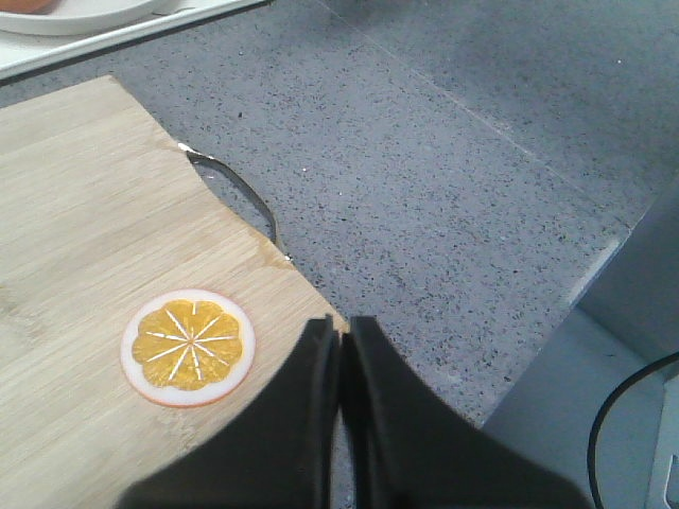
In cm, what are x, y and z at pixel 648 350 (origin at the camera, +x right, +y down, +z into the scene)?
(74.7, 29.0, 127.1)

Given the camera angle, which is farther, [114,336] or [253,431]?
[114,336]

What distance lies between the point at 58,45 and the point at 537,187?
1.162 ft

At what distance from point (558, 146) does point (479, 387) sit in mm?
226

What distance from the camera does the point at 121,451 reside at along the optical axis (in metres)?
0.212

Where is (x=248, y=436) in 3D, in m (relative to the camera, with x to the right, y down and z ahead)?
(-0.013, 0.028, 0.072)

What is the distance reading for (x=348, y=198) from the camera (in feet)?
1.108

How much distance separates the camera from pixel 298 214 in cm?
32.3

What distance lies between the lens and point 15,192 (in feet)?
0.901

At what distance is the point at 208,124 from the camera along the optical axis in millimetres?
355

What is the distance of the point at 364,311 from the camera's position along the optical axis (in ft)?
0.952

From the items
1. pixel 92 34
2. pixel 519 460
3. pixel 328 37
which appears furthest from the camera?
pixel 328 37

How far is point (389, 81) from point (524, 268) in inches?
7.44

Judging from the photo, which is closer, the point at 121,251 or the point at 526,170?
the point at 121,251

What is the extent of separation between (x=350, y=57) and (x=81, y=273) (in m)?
0.276

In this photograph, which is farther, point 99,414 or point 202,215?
point 202,215

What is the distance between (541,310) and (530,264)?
33 millimetres

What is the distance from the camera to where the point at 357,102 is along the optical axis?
1.307 ft

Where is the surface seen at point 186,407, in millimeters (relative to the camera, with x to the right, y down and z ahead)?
(-67, 76, 226)

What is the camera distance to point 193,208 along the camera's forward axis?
0.291 m

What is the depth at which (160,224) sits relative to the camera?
0.280 metres

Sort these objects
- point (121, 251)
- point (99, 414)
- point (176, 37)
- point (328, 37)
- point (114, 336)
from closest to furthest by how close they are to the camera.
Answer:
point (99, 414), point (114, 336), point (121, 251), point (176, 37), point (328, 37)

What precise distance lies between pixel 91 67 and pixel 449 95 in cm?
26.9
